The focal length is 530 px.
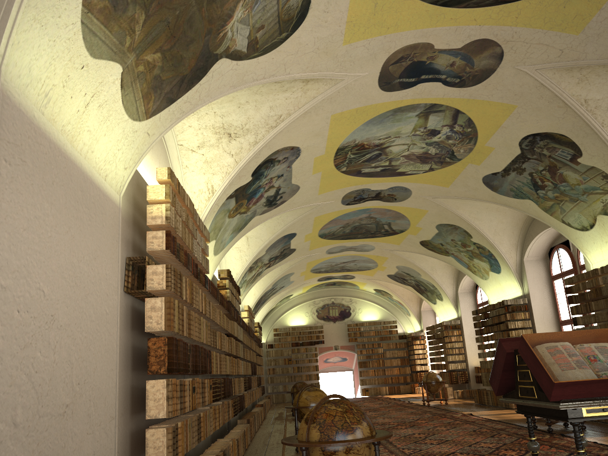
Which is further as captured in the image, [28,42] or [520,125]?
[520,125]

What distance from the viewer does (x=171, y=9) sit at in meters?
6.05

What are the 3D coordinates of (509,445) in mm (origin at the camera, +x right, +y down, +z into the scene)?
(4148, 4163, 10615)

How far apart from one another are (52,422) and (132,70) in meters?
3.88

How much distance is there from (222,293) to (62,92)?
34.6 feet

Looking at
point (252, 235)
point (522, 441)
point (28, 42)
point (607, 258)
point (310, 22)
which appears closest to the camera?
point (28, 42)

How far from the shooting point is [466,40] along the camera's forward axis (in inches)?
386

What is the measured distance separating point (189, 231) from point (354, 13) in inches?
180

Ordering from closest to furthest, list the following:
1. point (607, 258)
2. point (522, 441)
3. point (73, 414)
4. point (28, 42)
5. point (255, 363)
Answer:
point (28, 42) < point (73, 414) < point (522, 441) < point (607, 258) < point (255, 363)

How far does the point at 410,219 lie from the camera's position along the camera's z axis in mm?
20707

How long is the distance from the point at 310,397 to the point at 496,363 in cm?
605

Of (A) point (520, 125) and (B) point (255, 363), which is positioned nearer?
(A) point (520, 125)

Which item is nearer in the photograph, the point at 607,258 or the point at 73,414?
the point at 73,414

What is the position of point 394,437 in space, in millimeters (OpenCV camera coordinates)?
(2228, 4906, 12955)

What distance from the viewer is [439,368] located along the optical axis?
28248 mm

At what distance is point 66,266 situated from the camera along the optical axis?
518 cm

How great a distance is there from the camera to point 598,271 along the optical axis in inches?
534

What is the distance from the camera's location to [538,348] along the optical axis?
600cm

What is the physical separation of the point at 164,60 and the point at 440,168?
10.8 meters

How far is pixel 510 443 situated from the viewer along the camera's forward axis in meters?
10.8

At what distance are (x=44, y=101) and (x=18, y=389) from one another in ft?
8.40

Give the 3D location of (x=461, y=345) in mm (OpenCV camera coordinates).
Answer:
(7967, 5424, 26605)

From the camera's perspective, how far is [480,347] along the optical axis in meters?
22.1
